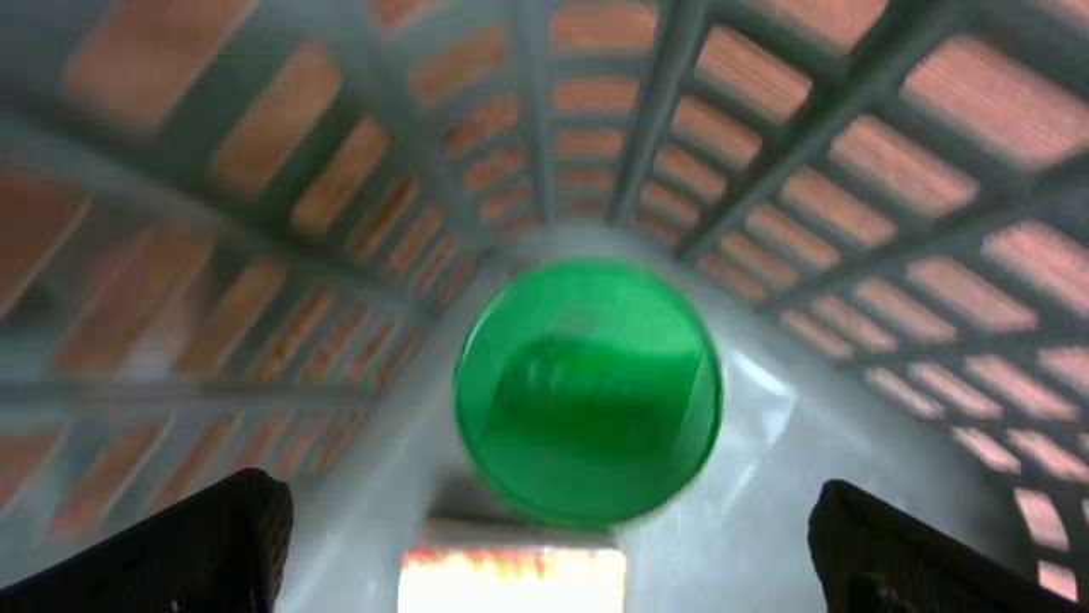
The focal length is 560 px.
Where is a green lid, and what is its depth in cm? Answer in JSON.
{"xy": [587, 380], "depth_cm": 14.0}
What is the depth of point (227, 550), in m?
0.081
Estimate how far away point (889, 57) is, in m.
0.084
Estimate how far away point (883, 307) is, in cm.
14.9
